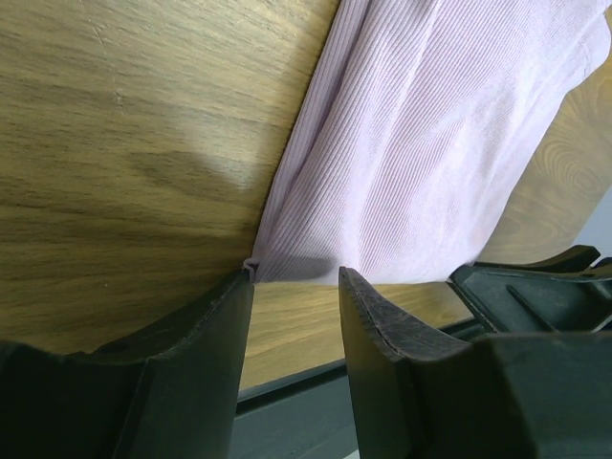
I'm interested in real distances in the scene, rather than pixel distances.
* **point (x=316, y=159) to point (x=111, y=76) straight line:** 7.1cm
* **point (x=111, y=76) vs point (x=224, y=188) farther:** point (x=224, y=188)
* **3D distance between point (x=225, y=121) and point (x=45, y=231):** 5.7cm
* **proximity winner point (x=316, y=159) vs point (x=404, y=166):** point (x=316, y=159)
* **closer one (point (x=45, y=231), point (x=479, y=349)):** point (x=479, y=349)
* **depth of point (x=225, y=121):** 11.3cm
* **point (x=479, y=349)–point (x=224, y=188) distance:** 10.4cm
